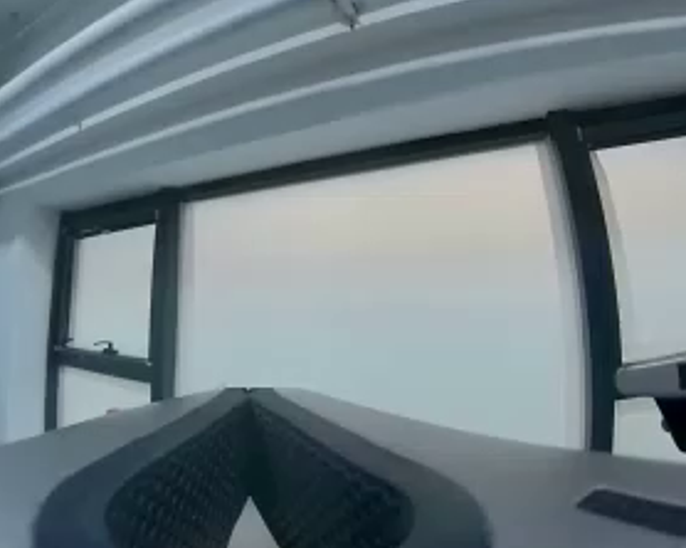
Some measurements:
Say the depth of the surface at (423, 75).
42.2 in
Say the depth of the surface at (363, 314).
55.3 in
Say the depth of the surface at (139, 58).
38.4 in
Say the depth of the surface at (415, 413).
52.4 in
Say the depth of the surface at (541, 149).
50.6 in
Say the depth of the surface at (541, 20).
39.3 in
